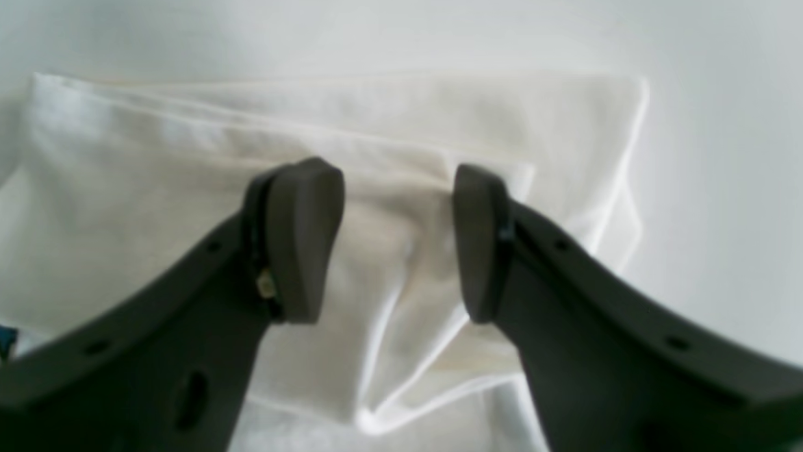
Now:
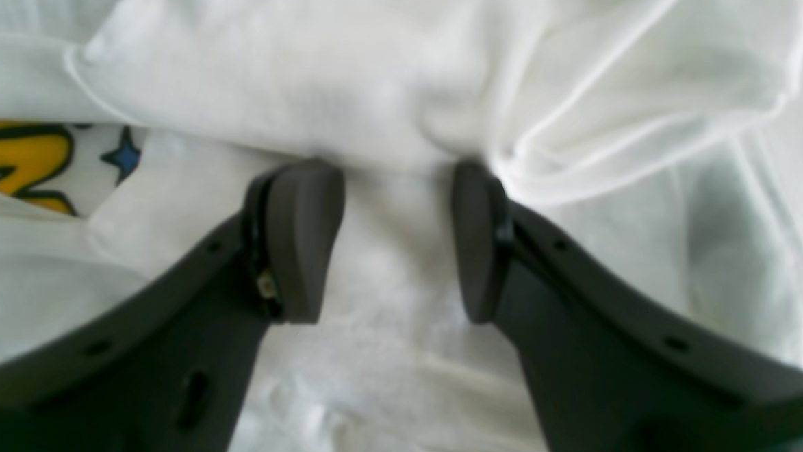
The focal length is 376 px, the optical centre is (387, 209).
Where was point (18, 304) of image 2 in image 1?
out of view
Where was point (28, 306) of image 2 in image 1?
out of view
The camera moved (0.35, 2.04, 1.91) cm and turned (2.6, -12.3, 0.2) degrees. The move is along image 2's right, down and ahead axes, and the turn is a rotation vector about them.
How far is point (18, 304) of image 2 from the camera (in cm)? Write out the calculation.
Same point in image 1: out of view, so can't triangulate
Depth by eye: about 11.9 cm
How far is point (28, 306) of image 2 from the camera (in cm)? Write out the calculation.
Same point in image 1: out of view, so can't triangulate
Depth by eye: about 11.9 cm
